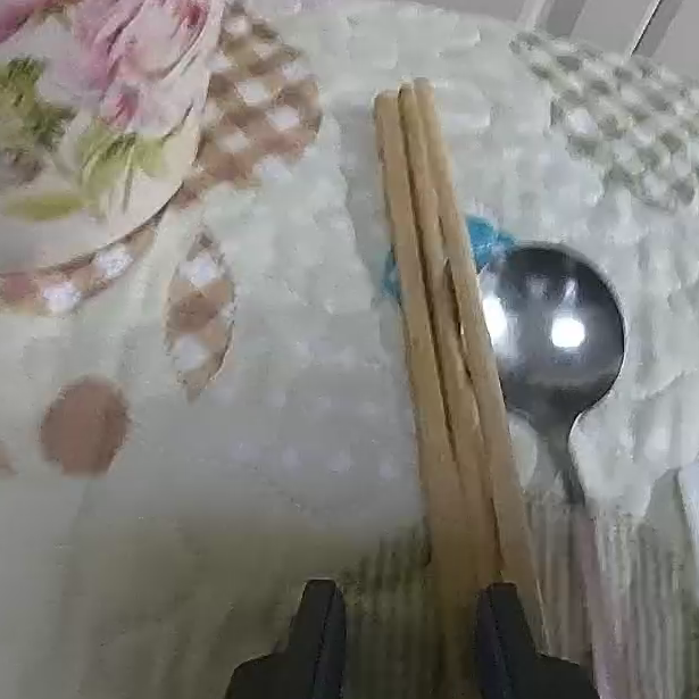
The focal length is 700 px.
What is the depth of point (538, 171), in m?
0.19
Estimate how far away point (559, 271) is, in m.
0.15
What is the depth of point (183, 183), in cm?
16.5
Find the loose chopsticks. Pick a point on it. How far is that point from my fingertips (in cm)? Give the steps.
Where the fingertips would meet: at (405, 624), depth ≈ 13.1 cm
Loose chopsticks: at (446, 335), depth ≈ 15.0 cm
Ahead = object depth − fingertip depth = 15.0 − 13.1 = 1.9 cm
Right of the fingertips ≈ 0.9 cm
Down from the fingertips ≈ -5.7 cm
Straight-line distance = √(ahead² + right² + down²) = √(1.9² + 0.9² + (-5.7)²) = 6.1 cm
